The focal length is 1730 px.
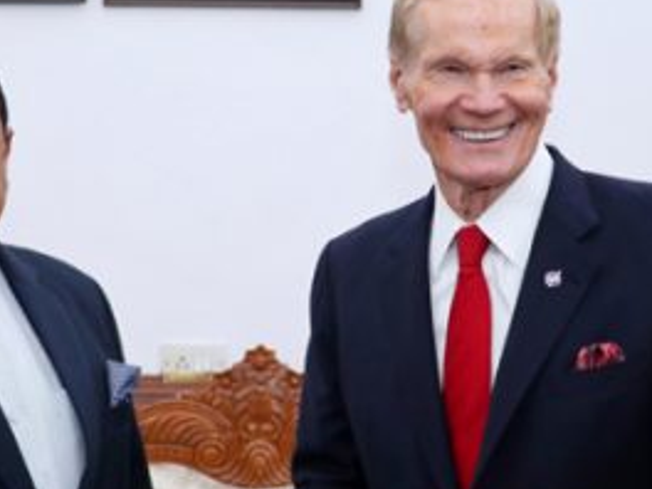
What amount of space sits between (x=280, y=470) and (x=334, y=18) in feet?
3.41

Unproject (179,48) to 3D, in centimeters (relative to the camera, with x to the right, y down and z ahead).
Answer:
(-34, -45, 397)

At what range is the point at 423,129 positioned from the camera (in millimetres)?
2029

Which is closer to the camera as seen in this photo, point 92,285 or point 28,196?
point 92,285

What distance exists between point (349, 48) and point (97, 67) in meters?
0.58

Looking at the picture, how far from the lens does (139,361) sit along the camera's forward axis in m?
4.00

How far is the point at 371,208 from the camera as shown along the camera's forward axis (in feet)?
13.1

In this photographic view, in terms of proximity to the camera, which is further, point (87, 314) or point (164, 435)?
point (164, 435)

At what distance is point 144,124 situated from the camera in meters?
3.98

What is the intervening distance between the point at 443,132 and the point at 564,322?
26cm

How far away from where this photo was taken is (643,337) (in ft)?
6.28

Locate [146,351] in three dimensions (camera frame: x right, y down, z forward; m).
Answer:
(-0.42, 0.25, 3.99)

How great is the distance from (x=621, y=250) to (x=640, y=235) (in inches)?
1.1

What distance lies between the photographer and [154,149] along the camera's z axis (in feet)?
13.1

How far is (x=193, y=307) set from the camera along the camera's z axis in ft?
13.1

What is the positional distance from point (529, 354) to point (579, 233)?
0.15 metres

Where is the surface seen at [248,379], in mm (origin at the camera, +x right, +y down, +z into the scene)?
(-173, 299, 3829)

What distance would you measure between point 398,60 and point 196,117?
6.46ft

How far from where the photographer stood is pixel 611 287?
194cm

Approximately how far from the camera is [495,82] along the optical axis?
1980mm

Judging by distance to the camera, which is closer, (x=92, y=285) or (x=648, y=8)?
(x=92, y=285)
